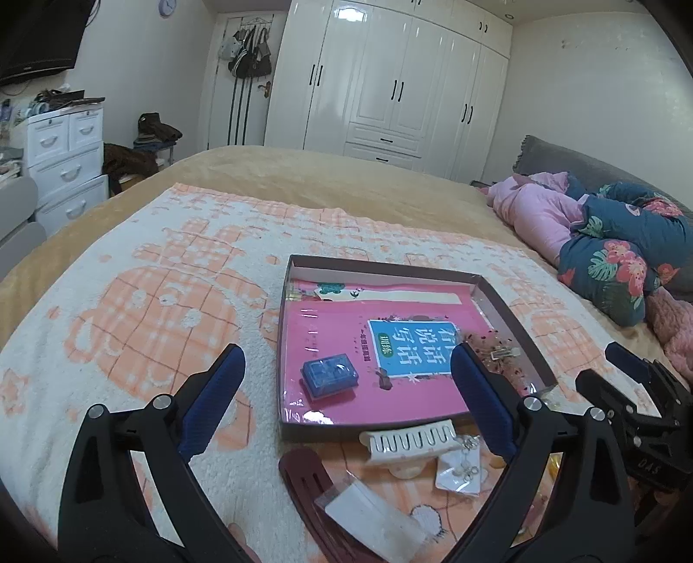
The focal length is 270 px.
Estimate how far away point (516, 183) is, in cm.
99.0
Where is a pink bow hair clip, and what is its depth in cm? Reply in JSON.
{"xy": [489, 351], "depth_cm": 26.6}
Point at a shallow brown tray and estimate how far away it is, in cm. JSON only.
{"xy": [283, 328], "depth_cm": 24.2}
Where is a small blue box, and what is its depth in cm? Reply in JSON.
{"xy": [330, 374], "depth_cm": 21.3}
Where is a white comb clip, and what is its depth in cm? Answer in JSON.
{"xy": [412, 439], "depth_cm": 16.2}
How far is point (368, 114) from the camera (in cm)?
223.7
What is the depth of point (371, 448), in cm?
15.5
